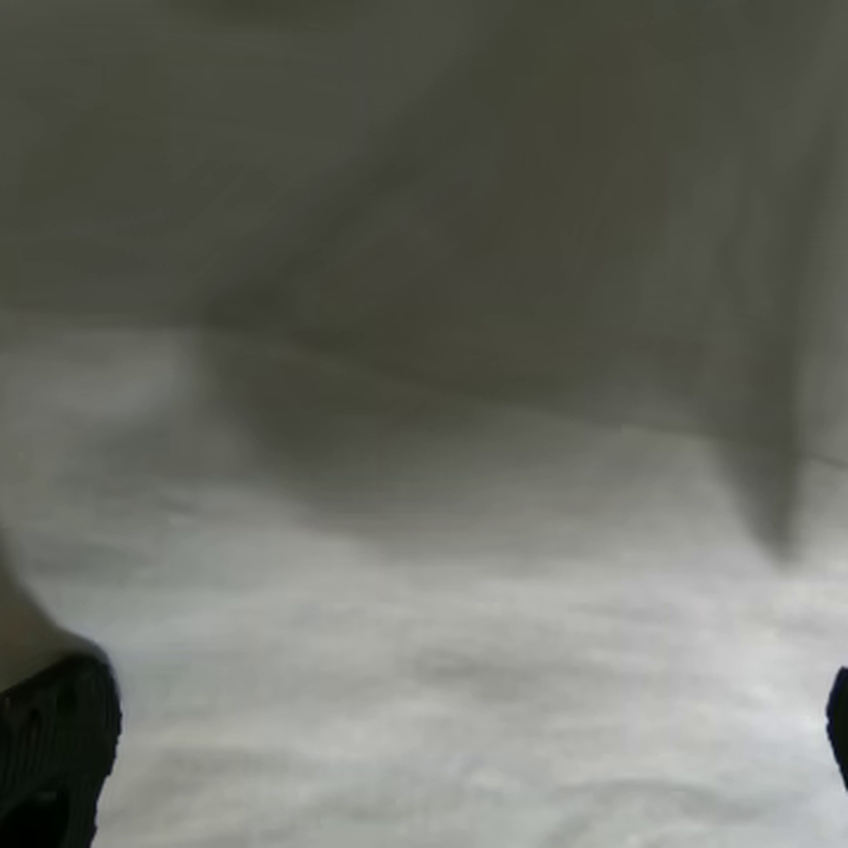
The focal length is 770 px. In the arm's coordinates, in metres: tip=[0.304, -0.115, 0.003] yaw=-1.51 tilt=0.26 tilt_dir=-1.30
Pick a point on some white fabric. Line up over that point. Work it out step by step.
White fabric: pixel (488, 368)
Where the gripper would land: (447, 632)
Error right in the image: about 0.005 m
Error up in the image: about 0.039 m
Image right, in the arm's axes = (cos(yaw), sin(yaw)) = (cos(-1.51), sin(-1.51)) = (0.061, -0.998)
Image up, in the arm's axes = (-sin(yaw), cos(yaw)) = (0.998, 0.061)
Move = error right * image right + error up * image up = 0.005 * (0.061, -0.998) + 0.039 * (0.998, 0.061) = (0.039, -0.003) m
Target = tip + move = (0.304, -0.115) + (0.039, -0.003) = (0.343, -0.118) m
Distance to move = sqrt(0.039^2 + (-0.003)^2) = 0.039 m
Lined up before the move (within 0.02 m)? 0.039 >= 0.02, so no
